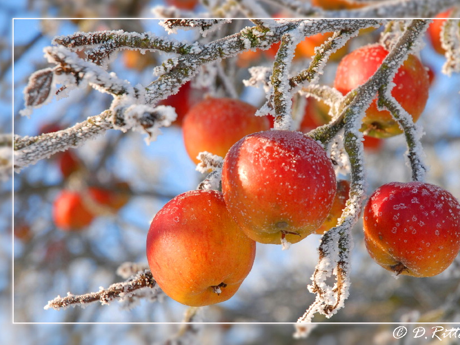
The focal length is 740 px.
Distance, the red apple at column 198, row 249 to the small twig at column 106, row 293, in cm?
7.1 cm.

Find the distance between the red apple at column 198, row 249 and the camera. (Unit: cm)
44.6 cm.

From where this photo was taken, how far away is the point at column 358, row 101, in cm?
48.3 cm.

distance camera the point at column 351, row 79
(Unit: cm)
55.2 cm.

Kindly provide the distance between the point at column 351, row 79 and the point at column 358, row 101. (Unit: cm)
7.3 cm.

